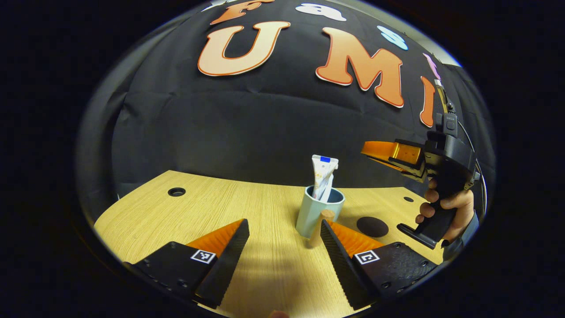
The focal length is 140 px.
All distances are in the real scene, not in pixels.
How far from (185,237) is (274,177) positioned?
35.8 cm

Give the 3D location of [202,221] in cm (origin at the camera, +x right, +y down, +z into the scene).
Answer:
(-17.7, 15.1, 25.3)

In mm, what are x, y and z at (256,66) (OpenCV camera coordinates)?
(-79, -334, 336)

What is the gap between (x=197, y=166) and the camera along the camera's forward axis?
0.464 meters

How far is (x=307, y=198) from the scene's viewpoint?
0.240 meters

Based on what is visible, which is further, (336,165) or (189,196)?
(189,196)

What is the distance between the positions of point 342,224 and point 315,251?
11.9 cm

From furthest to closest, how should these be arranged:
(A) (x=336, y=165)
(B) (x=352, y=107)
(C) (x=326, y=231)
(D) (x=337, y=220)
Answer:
(B) (x=352, y=107) → (D) (x=337, y=220) → (A) (x=336, y=165) → (C) (x=326, y=231)

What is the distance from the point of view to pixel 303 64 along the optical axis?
33.6 centimetres

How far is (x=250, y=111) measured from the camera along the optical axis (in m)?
0.398

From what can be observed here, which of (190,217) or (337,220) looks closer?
(190,217)

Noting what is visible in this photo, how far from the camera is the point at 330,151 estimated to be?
1.503ft

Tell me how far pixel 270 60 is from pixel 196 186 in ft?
1.697

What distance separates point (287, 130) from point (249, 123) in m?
0.120

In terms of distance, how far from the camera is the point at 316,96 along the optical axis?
38.2cm

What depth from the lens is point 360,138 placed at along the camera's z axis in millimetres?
443

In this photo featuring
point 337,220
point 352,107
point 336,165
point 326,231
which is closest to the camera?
point 326,231

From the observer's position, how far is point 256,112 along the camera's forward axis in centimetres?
40.1

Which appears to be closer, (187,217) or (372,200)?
(187,217)

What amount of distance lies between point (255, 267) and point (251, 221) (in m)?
0.137

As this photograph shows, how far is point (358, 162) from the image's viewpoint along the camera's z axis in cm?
48.1

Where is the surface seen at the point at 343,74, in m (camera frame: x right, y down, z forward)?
(0.197, -0.317, 0.343)

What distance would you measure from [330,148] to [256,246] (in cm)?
39.1
